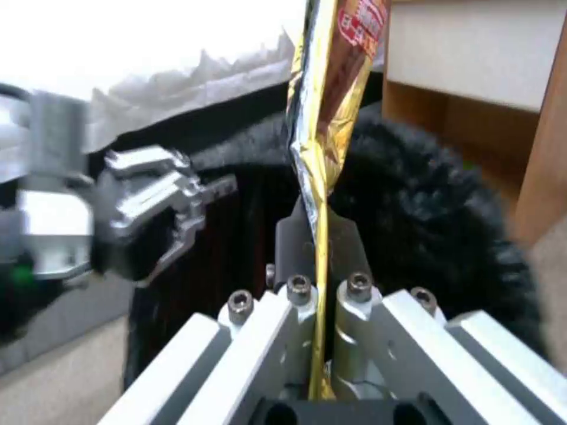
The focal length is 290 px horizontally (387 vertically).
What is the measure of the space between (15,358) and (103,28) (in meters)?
0.537

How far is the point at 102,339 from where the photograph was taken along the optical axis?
2.078 feet

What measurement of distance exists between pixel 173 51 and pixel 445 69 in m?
0.612

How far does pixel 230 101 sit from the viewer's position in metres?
0.705

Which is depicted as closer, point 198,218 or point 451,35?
point 198,218

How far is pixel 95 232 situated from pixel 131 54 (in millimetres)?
465

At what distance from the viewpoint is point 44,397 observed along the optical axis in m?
0.552

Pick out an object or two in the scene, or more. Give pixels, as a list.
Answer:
- wrapper [328,118]

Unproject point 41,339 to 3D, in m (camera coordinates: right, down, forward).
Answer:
(-0.507, 0.200, 0.603)

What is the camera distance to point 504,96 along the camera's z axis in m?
0.587

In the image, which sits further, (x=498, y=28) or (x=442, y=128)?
(x=442, y=128)

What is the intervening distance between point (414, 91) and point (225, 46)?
1.992ft

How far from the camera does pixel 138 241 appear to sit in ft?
0.608

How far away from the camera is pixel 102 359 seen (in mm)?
609

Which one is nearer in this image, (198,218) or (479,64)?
(198,218)

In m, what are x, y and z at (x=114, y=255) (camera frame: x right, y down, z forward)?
(-0.109, 0.021, 0.186)

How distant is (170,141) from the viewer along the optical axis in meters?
0.652

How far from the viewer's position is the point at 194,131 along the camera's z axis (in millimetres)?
682
